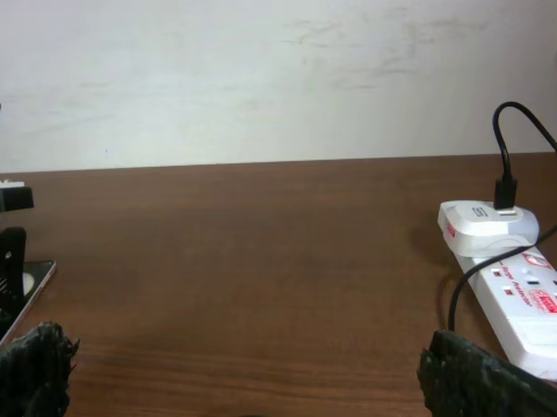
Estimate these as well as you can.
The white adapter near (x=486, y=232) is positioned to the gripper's right.
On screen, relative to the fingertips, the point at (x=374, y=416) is lower.
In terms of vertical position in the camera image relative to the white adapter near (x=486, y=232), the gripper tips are further down.
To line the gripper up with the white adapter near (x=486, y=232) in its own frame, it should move 199 millimeters to the right and 80 millimeters down.
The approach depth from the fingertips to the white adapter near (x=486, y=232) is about 209 millimeters.
